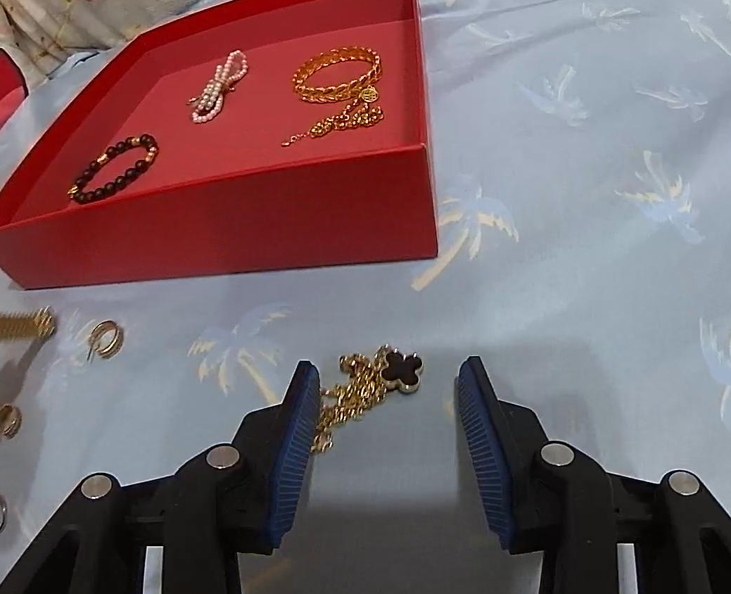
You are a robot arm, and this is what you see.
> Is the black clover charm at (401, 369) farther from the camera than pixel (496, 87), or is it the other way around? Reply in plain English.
Checking the black clover charm at (401, 369) against pixel (496, 87), the farther from the camera turns out to be pixel (496, 87).
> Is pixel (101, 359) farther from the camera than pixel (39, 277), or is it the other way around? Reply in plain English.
Checking pixel (101, 359) against pixel (39, 277), the farther from the camera turns out to be pixel (39, 277).
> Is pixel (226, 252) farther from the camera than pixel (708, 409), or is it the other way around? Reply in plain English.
Checking pixel (226, 252) against pixel (708, 409), the farther from the camera turns out to be pixel (226, 252).
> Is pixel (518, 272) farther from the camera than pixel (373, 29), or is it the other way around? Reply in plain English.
Checking pixel (518, 272) against pixel (373, 29), the farther from the camera turns out to be pixel (373, 29).
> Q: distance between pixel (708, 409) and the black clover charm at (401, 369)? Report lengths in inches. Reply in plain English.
The black clover charm at (401, 369) lies at a distance from pixel (708, 409) of about 3.9 inches.
